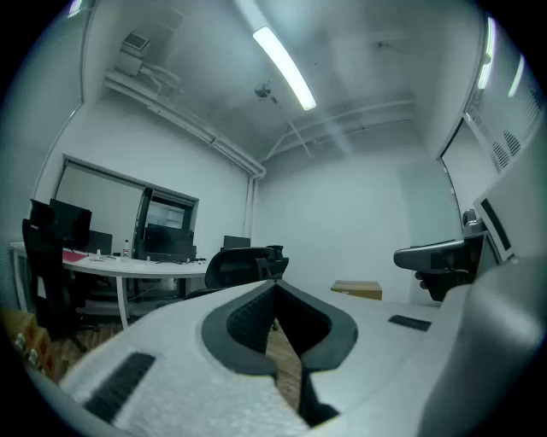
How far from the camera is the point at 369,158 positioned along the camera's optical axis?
7.153ft

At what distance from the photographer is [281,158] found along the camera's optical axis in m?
3.325

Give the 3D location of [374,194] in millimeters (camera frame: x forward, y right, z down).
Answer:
(2047, 1867, -453)

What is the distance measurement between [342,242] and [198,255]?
258.4cm

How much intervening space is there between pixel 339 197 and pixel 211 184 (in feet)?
8.418

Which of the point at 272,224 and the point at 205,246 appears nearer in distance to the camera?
the point at 205,246

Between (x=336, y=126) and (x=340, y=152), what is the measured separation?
1.873 feet

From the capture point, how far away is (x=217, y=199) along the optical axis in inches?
97.76

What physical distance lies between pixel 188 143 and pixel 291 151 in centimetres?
245.0

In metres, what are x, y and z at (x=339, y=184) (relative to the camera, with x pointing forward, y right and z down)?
(2.430, 1.321, -0.686)

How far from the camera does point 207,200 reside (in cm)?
229.3

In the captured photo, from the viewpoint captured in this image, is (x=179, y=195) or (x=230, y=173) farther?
(x=230, y=173)

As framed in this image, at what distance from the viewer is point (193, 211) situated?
2.177m

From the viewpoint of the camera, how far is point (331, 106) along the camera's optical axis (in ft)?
6.913

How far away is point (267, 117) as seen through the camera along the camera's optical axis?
8.117ft

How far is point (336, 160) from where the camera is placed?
2.550 metres

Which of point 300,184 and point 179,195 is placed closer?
point 179,195
